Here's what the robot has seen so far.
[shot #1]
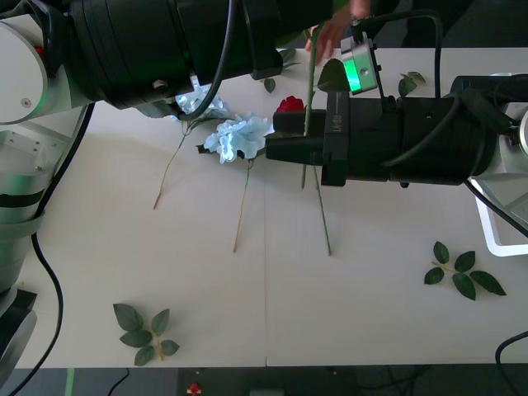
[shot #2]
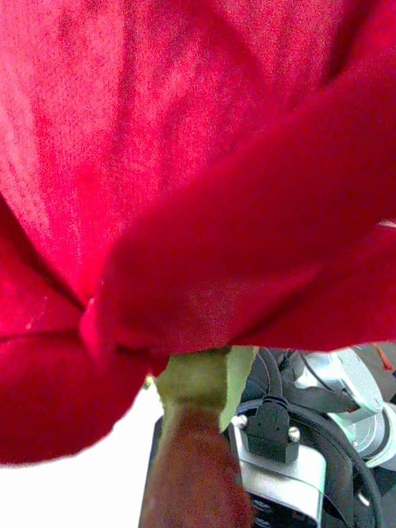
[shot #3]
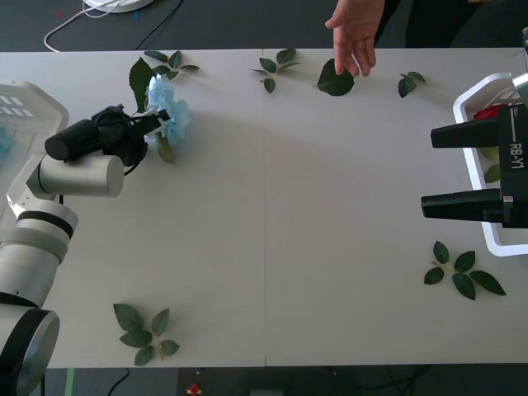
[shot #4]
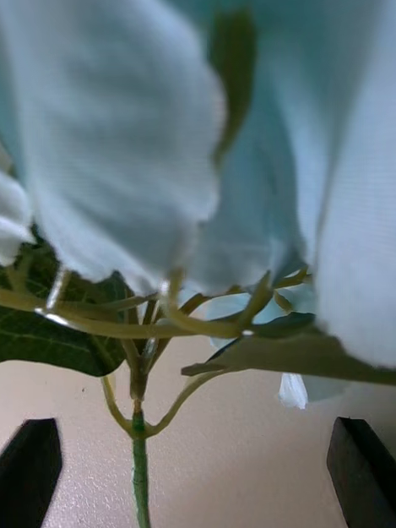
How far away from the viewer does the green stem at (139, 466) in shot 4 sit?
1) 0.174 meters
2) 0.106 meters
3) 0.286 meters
1)
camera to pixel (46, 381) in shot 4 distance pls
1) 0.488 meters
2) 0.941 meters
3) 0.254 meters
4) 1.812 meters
3)
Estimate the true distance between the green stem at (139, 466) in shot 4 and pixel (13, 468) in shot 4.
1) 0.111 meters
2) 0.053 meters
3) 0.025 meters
1)
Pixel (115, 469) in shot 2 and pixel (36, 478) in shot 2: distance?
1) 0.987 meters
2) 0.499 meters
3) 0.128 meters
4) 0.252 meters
3)
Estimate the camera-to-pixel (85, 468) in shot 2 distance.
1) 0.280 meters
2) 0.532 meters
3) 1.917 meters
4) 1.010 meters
2)
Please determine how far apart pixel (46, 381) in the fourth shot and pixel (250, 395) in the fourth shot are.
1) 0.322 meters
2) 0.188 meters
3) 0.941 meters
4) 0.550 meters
2)
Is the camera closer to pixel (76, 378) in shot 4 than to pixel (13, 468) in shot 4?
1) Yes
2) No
2)
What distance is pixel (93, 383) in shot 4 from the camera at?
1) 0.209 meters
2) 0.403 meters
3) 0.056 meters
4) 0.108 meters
1)
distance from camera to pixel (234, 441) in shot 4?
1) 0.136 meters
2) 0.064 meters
1)
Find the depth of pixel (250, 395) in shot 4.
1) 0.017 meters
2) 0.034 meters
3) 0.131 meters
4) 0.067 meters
3)
